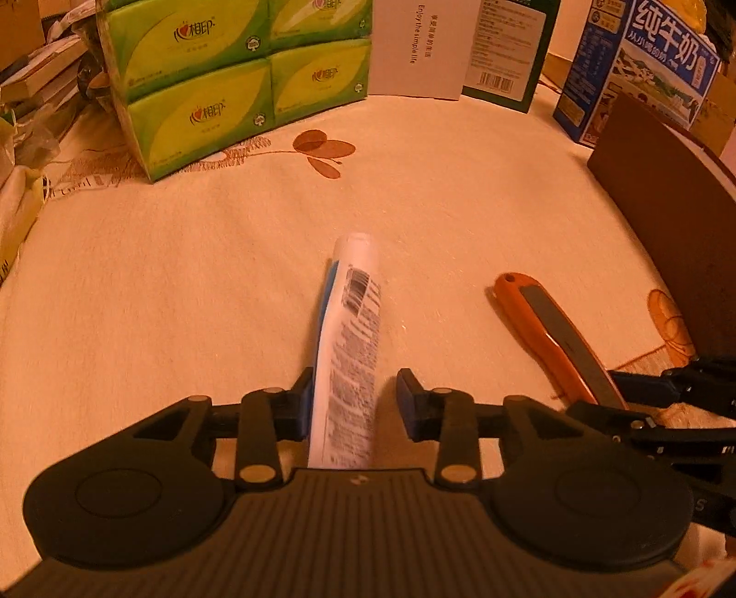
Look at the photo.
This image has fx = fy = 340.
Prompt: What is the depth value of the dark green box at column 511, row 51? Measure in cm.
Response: approx. 35.3cm

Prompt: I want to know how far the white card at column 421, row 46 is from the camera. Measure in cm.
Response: approx. 33.4cm

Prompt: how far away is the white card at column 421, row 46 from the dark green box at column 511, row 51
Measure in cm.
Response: approx. 14.1cm

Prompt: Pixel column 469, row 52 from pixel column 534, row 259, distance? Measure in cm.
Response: approx. 30.3cm

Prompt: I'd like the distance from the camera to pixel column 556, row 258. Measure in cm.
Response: approx. 23.7cm

